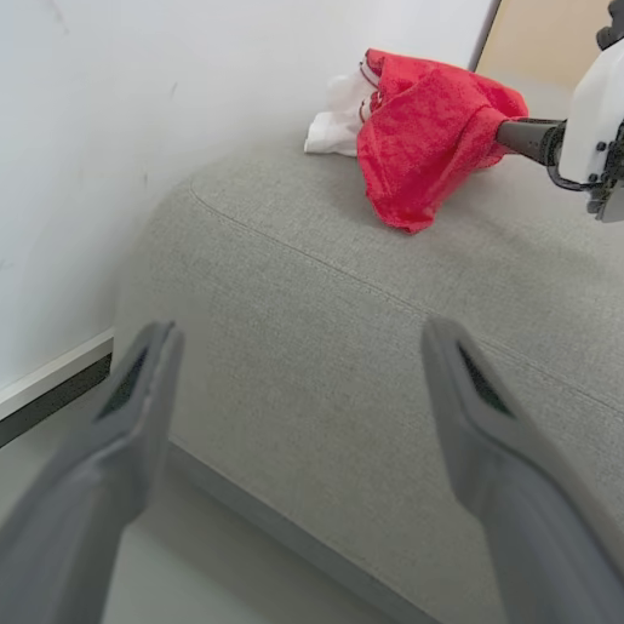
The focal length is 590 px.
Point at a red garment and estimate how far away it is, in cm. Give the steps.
Position in the image: (418, 133)
Endpoints: (419, 230), (450, 66)
Apparent span = √((450 − 419)² + (230 − 66)²) = 167 px
True span ≈ 12.5 cm
Distance from the camera = focal length × true span / apparent span = 590 × 12.5 / 167 = 44.2 cm
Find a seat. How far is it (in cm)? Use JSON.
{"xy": [600, 376], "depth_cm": 38.1}
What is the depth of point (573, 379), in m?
0.380
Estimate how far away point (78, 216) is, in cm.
58.3
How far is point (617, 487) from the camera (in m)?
0.361
